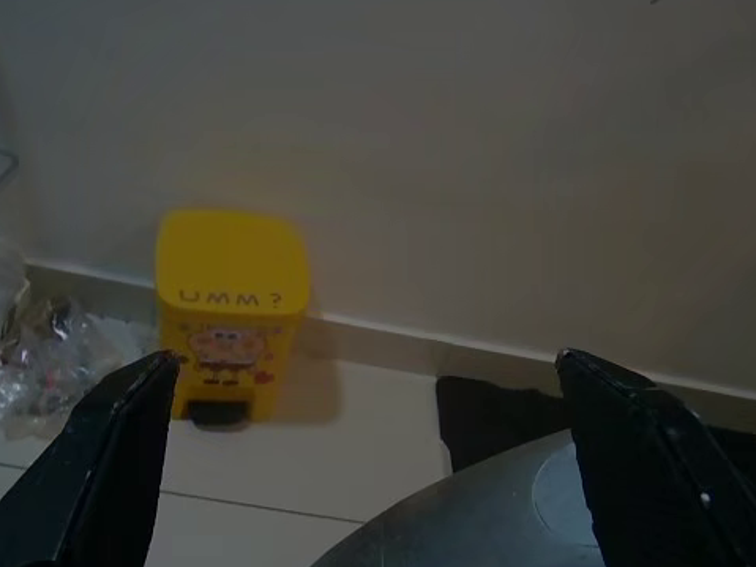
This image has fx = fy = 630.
Let me know the depth of the little yellow bin.
[1] 932 mm
[2] 1683 mm
1

width of the little yellow bin?
[1] 108 mm
[2] 194 mm
[3] 347 mm
2

Give me a length estimate for the little yellow bin.
[1] 340 mm
[2] 495 mm
[3] 722 mm
1

